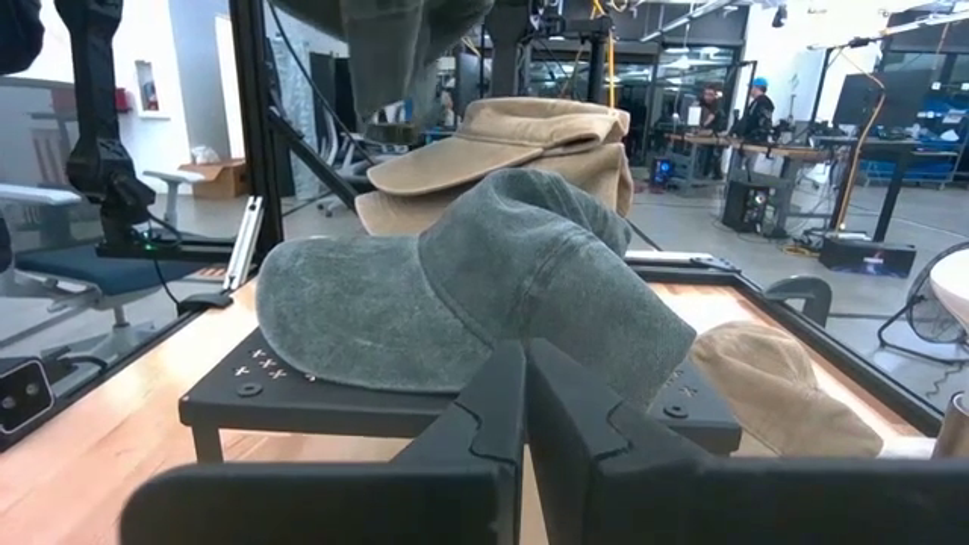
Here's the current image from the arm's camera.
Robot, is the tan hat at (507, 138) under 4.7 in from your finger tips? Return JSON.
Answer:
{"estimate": false}
